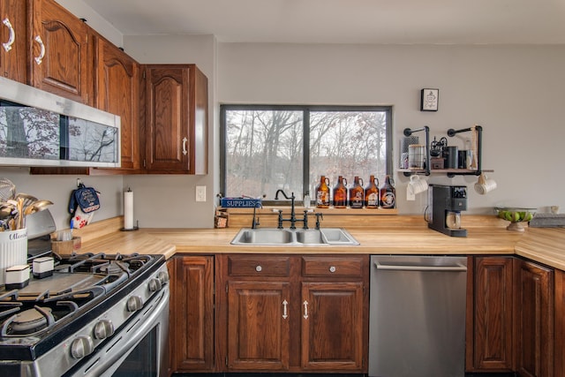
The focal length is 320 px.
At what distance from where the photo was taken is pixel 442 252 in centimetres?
191

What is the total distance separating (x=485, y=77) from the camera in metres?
2.60

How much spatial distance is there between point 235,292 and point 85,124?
3.93ft

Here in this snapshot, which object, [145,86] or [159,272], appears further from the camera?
[145,86]

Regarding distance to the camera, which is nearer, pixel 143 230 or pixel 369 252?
pixel 369 252

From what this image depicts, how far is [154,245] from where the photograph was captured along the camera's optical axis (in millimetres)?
1920

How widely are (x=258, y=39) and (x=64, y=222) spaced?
186 cm

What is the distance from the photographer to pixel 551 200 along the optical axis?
8.69 ft

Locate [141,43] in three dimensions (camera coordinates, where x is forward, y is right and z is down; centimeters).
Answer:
(249, -109, -112)

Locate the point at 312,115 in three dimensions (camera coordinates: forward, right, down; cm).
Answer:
(271, 25, -61)

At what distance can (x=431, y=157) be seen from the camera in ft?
8.04

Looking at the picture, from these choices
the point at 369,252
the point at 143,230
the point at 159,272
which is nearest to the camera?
the point at 159,272

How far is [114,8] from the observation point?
2.10m

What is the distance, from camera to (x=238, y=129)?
2719 millimetres

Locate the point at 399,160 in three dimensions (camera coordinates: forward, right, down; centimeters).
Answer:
(262, 95, -23)

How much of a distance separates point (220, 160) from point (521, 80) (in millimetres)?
2529

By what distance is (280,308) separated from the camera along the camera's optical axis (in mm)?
1930

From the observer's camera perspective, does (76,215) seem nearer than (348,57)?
Yes

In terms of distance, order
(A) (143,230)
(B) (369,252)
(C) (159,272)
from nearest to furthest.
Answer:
1. (C) (159,272)
2. (B) (369,252)
3. (A) (143,230)

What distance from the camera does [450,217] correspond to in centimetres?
227

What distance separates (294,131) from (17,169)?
1841 mm

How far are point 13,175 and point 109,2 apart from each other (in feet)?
4.01

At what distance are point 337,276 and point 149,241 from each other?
1.18 meters
